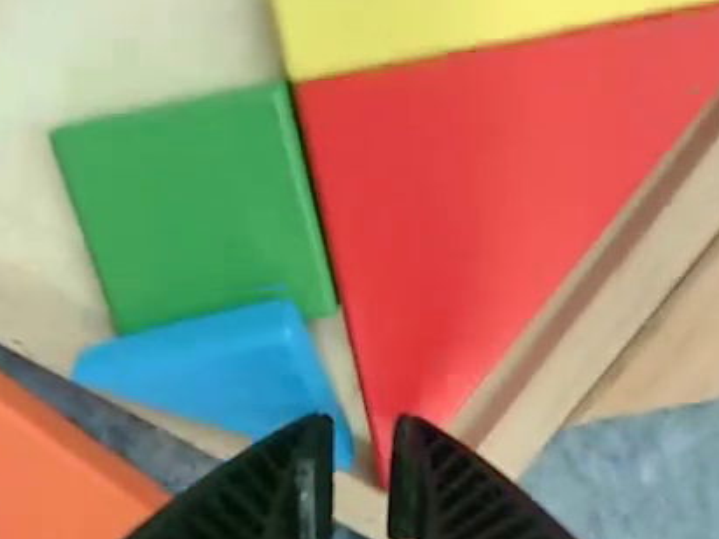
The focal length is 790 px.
Q1. Is distance camera to the red triangle located at x=504, y=203 smaller than 89 mm?
[1] Yes [2] No
A1. 2

Q2. Point x=303, y=272 — depth?
[1] 199 mm [2] 332 mm [3] 551 mm [4] 120 mm
A2. 4

Q3. depth check: point x=56, y=489 vs point x=396, y=128, which is farther
[1] point x=56, y=489 [2] point x=396, y=128
A3. 1

Q4. If I'm looking through this camera, how far away is point x=282, y=181?
[1] 115 mm [2] 211 mm
A4. 1

